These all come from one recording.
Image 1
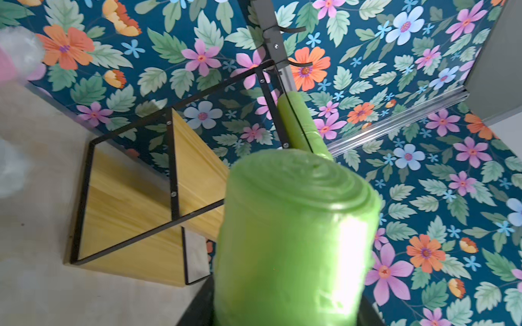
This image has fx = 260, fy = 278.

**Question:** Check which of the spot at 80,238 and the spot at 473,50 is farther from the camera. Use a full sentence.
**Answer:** Ranking the spot at 80,238 and the spot at 473,50 by depth, the farther comes out as the spot at 473,50.

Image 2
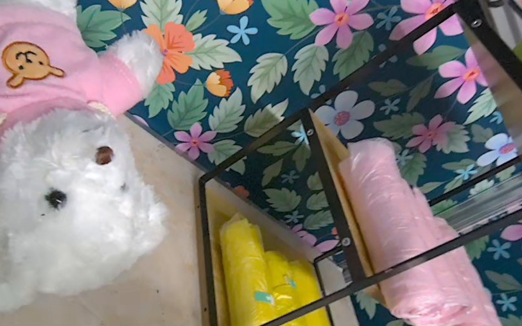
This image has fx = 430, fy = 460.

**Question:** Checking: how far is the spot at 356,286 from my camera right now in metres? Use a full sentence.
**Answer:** From the lens, the spot at 356,286 is about 0.362 meters away.

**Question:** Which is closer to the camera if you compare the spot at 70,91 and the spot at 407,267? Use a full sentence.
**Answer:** For the spot at 70,91 versus the spot at 407,267, closer to the camera is the spot at 70,91.

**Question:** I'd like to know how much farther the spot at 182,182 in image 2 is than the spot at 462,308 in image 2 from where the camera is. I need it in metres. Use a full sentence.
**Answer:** Seen from the camera, the spot at 182,182 in image 2 lies further off than the spot at 462,308 in image 2 by about 0.123 meters.

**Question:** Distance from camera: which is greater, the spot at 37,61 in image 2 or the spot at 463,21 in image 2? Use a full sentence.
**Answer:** Out of the spot at 37,61 in image 2 and the spot at 463,21 in image 2, the one further from the camera is the spot at 463,21 in image 2.

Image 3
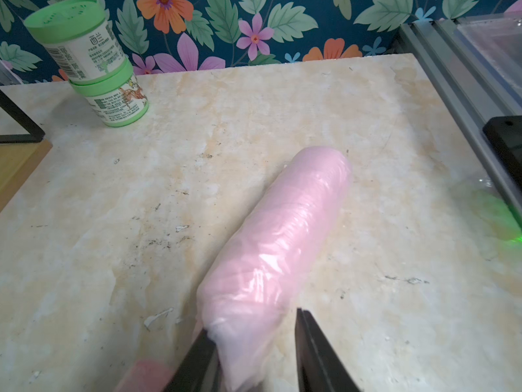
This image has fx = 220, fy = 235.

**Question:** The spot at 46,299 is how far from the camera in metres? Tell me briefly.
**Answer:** The depth of the spot at 46,299 is 0.171 meters.

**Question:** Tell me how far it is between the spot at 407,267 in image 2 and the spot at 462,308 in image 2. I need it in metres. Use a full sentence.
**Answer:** The spot at 462,308 in image 2 lies at a distance from the spot at 407,267 in image 2 of about 0.101 meters.

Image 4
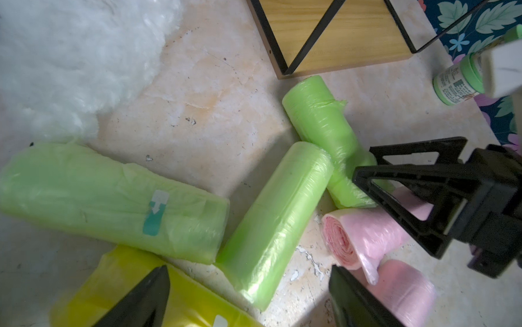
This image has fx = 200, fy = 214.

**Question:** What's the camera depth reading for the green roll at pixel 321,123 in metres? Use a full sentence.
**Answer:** The picture puts the green roll at pixel 321,123 at a depth of 0.201 meters.

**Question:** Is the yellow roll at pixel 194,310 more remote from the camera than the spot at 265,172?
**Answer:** no

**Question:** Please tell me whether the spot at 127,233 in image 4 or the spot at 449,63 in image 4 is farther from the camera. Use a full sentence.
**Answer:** Between the spot at 127,233 in image 4 and the spot at 449,63 in image 4, the greater distance from the camera belongs to the spot at 449,63 in image 4.

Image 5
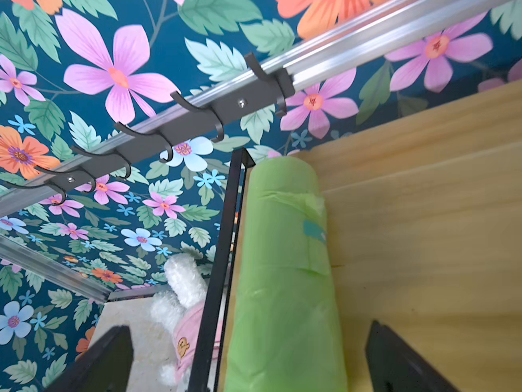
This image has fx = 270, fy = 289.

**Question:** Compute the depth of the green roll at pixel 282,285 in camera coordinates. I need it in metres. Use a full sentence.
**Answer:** The green roll at pixel 282,285 lies at roughly 0.135 meters from the camera.

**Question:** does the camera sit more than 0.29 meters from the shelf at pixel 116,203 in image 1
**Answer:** yes

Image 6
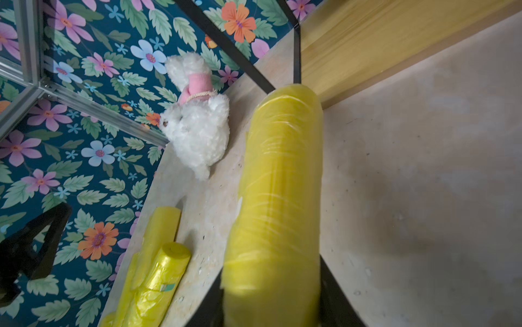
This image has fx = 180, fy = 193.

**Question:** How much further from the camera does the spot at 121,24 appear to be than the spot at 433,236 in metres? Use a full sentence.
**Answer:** The offset in depth of the spot at 121,24 relative to the spot at 433,236 is 0.313 meters.

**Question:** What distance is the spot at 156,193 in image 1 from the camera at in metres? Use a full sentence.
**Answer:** In camera coordinates, the spot at 156,193 in image 1 has a depth of 0.652 meters.

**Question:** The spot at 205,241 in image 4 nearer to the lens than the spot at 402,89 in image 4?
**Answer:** yes

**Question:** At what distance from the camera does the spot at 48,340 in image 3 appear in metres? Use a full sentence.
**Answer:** In camera coordinates, the spot at 48,340 in image 3 has a depth of 0.155 meters.

